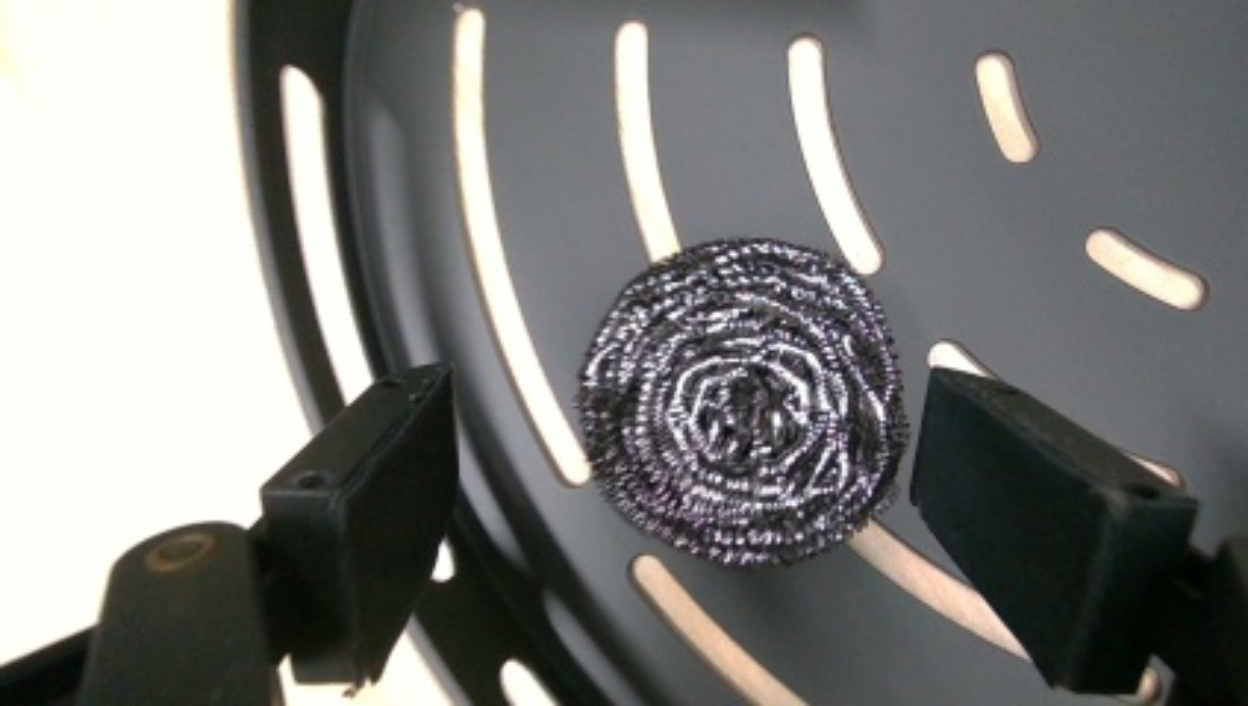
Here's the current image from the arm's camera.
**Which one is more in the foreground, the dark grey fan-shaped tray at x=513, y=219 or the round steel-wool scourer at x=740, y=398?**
the round steel-wool scourer

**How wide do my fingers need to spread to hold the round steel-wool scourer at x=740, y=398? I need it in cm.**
5.3 centimeters

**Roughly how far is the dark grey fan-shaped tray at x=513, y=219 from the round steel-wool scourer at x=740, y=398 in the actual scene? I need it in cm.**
7.6 centimeters

